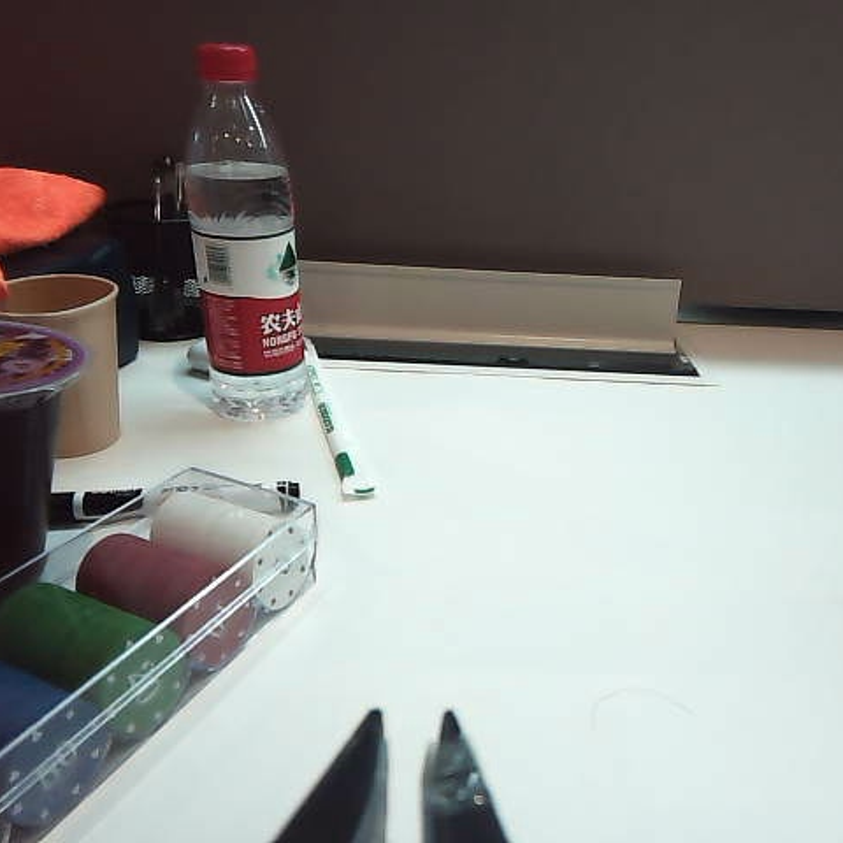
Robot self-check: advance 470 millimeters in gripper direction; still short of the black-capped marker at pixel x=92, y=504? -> no
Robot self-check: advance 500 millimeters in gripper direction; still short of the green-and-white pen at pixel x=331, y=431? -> no
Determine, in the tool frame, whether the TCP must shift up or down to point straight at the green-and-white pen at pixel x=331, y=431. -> down
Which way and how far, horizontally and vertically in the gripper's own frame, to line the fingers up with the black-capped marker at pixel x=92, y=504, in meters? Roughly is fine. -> left 0.20 meters / down 0.16 meters
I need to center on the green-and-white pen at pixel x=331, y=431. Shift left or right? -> left
